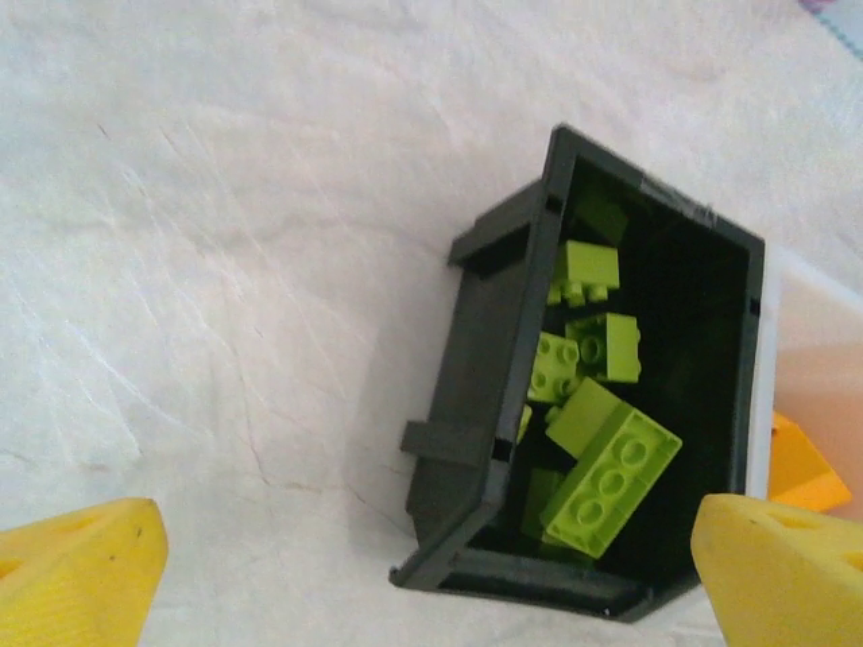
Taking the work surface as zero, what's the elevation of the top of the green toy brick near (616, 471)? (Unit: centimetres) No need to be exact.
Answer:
6 cm
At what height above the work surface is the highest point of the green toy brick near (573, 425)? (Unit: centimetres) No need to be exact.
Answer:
5 cm
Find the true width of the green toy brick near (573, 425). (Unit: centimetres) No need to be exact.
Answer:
2 cm
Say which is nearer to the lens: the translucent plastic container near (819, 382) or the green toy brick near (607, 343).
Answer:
the green toy brick
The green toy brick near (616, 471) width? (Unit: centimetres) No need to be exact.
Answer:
3 cm
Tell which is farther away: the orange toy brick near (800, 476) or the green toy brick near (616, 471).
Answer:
the orange toy brick
